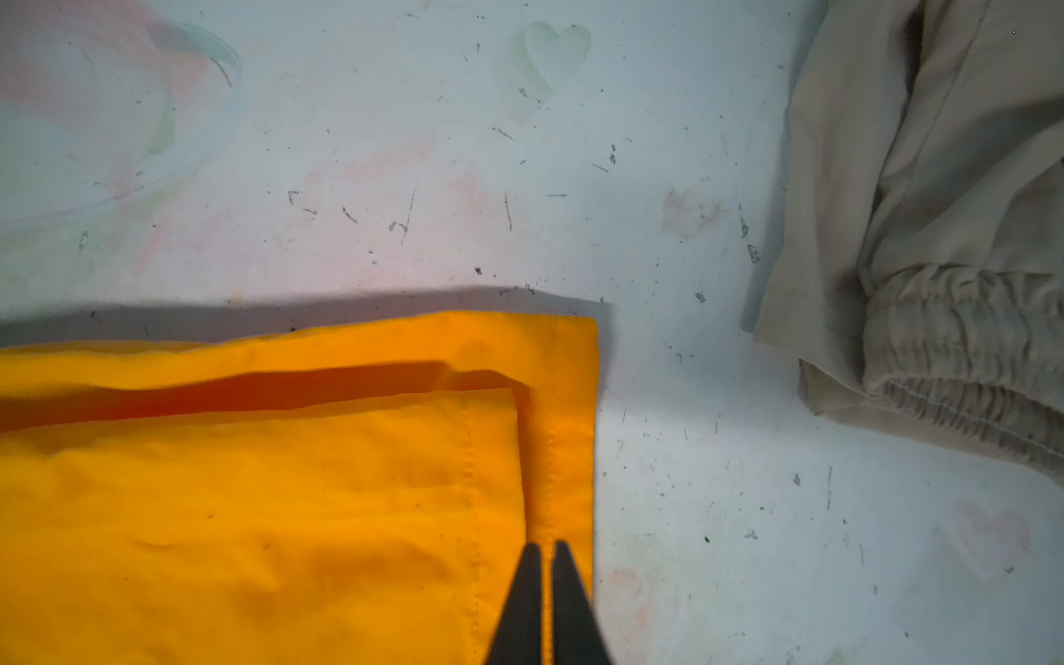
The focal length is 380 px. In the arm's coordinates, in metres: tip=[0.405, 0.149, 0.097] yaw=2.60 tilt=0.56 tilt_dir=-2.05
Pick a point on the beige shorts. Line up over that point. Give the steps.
Beige shorts: at (932, 201)
Spot straight below the gripper: (541, 484)
Offset right in the picture ~ 0.161 m
Offset up in the picture ~ 0.109 m
Picture right, in the arm's axes = (cos(yaw), sin(yaw)) = (cos(2.60), sin(2.60)) = (-0.857, 0.516)
Picture up, in the arm's axes = (-sin(yaw), cos(yaw)) = (-0.516, -0.857)
Move = offset right * picture right + offset up * picture up = 0.161 * (-0.857, 0.516) + 0.109 * (-0.516, -0.857) = (-0.194, -0.010) m
Goal = tip + move = (0.405, 0.149) + (-0.194, -0.010) = (0.211, 0.139) m
Length of the move = sqrt((-0.194)**2 + (-0.010)**2) = 0.194 m
Lined up to begin with (within 0.02 m)? 0.194 >= 0.02, so no
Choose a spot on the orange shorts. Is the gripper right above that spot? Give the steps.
Orange shorts: at (259, 518)
Spot straight below the gripper: (541, 484)
Offset right in the picture ~ -0.114 m
Offset up in the picture ~ -0.010 m
Picture right, in the arm's axes = (cos(yaw), sin(yaw)) = (cos(2.60), sin(2.60)) = (-0.857, 0.516)
Picture up, in the arm's axes = (-sin(yaw), cos(yaw)) = (-0.516, -0.857)
Move = offset right * picture right + offset up * picture up = -0.114 * (-0.857, 0.516) + (-0.010) * (-0.516, -0.857) = (0.103, -0.050) m
Goal = tip + move = (0.405, 0.149) + (0.103, -0.050) = (0.508, 0.099) m
Length of the move = sqrt(0.103**2 + (-0.050)**2) = 0.114 m
Lined up (within 0.02 m)? 0.114 >= 0.02, so no
